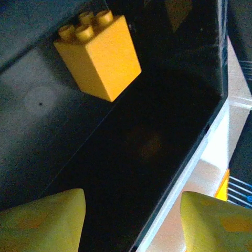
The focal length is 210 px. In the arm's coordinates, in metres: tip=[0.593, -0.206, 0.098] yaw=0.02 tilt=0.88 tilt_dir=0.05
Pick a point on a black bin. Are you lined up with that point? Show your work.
Black bin: at (135, 142)
Where the gripper would land if lowered vertically: (47, 145)
Offset right in the image ≈ 0.047 m
Offset up in the image ≈ -0.004 m
Image right, in the arm's axes = (cos(yaw), sin(yaw)) = (cos(0.02), sin(0.02)) = (1.000, 0.020)
Image up, in the arm's axes = (-sin(yaw), cos(yaw)) = (-0.020, 1.000)
Move = offset right * image right + offset up * image up = 0.047 * (1.000, 0.020) + (-0.004) * (-0.020, 1.000) = (0.047, -0.003) m
Target = tip + move = (0.593, -0.206) + (0.047, -0.003) = (0.640, -0.209) m
Distance to move = sqrt(0.047^2 + (-0.003)^2) = 0.047 m
Lined up (within 0.02 m)? 0.047 >= 0.02, so no
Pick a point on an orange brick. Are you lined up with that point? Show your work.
Orange brick: at (98, 55)
Where the gripper would land if lowered vertically: (47, 145)
Offset right in the image ≈ 0.024 m
Offset up in the image ≈ 0.058 m
Image right, in the arm's axes = (cos(yaw), sin(yaw)) = (cos(0.02), sin(0.02)) = (1.000, 0.020)
Image up, in the arm's axes = (-sin(yaw), cos(yaw)) = (-0.020, 1.000)
Move = offset right * image right + offset up * image up = 0.024 * (1.000, 0.020) + 0.058 * (-0.020, 1.000) = (0.023, 0.058) m
Target = tip + move = (0.593, -0.206) + (0.023, 0.058) = (0.616, -0.148) m
Distance to move = sqrt(0.023^2 + 0.058^2) = 0.062 m
Lined up (within 0.02 m)? 0.062 >= 0.02, so no
